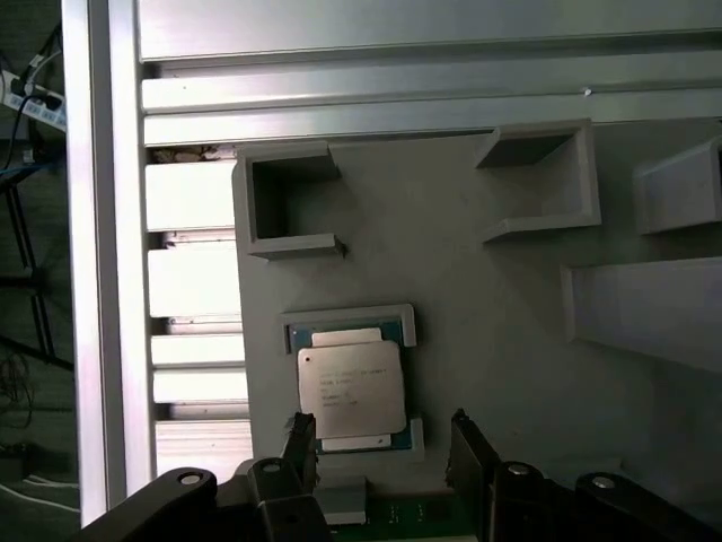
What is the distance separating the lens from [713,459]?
0.191 m

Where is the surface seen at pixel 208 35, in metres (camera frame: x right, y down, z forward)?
(-0.070, -0.113, 0.206)

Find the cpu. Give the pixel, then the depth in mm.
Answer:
(351, 390), 182 mm

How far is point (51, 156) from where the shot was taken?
105.1 centimetres

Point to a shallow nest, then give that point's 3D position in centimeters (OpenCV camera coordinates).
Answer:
[351, 315], at (-0.3, 1.5, 18.5)

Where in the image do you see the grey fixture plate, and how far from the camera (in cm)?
(474,340), 19.4 cm

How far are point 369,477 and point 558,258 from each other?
126 millimetres

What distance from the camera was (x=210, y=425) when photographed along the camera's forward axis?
20.6 centimetres

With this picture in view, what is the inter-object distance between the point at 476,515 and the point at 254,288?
0.127 m

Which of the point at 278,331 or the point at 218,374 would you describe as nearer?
the point at 278,331

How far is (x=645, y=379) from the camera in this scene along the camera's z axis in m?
0.192

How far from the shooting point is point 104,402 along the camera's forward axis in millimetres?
207

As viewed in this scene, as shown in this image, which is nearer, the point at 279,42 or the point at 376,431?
the point at 376,431

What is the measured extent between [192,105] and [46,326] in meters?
1.046

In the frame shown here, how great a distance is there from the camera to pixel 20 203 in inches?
41.96

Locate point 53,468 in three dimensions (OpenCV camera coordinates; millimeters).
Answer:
(-737, 455, 1067)

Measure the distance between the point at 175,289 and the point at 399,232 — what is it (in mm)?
107

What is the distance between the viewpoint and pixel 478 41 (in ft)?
0.659

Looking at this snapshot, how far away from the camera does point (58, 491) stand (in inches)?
41.94

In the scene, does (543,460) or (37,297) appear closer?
(543,460)
